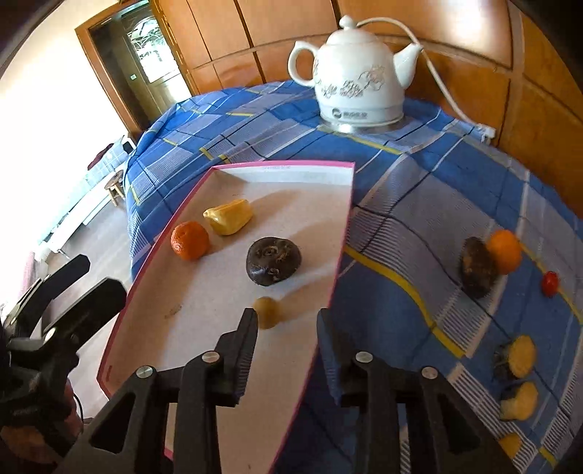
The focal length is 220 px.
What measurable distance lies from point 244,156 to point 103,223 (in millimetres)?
1958

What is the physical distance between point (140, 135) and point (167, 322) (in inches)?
102.47

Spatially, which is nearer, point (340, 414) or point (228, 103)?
point (340, 414)

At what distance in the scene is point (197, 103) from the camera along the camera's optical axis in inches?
25.42

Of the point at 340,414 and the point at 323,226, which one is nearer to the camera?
the point at 340,414

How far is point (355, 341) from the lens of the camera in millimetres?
138

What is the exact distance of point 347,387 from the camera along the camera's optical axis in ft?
0.222

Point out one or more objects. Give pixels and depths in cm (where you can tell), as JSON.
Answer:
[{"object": "dark brown fruit", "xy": [273, 260], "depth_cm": 16.9}, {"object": "small tan fruit", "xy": [269, 312], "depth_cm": 15.9}, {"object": "small red fruit", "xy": [549, 283]}, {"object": "yellow fruit", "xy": [229, 216], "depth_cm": 21.2}, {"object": "pink-rimmed white box", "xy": [343, 233]}, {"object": "white ceramic kettle", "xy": [359, 78], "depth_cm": 22.5}]

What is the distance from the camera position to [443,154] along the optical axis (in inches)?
9.00

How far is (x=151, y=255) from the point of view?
0.685ft

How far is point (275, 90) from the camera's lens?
545 millimetres

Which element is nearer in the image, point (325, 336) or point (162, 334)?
point (325, 336)

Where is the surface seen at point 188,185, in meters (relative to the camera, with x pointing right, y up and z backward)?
(-0.139, 0.099, -0.285)

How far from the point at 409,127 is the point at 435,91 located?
0.138 metres

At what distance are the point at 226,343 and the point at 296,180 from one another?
0.206 metres

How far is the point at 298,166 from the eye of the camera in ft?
0.762

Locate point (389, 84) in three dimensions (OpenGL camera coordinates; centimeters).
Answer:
(14.5, 24.1, -22.3)

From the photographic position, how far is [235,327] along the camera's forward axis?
172 millimetres
